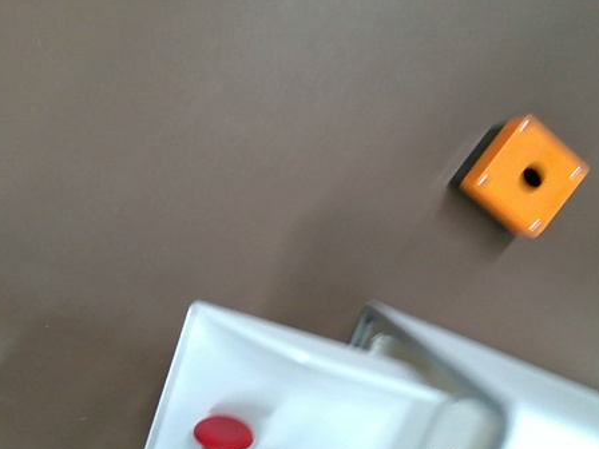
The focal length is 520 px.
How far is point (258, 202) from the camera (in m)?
0.483
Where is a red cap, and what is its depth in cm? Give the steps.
Position in the image: (223, 434)
Endpoints: (194, 434), (253, 434)
Span in the image = 253 - 194 = 59 px
Actual span ≈ 4.0 cm
Depth = focal length * actual span / span in the image = 520 * 4.0 / 59 = 35.3 cm
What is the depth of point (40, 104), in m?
0.446
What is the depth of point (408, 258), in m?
0.509
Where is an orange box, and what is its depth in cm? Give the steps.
Position in the image: (520, 173)
Endpoints: (491, 211), (553, 134)
Span in the image = sqrt((553 - 491)^2 + (211 - 134)^2) = 99 px
Actual span ≈ 8.3 cm
Depth = focal length * actual span / span in the image = 520 * 8.3 / 99 = 43.6 cm
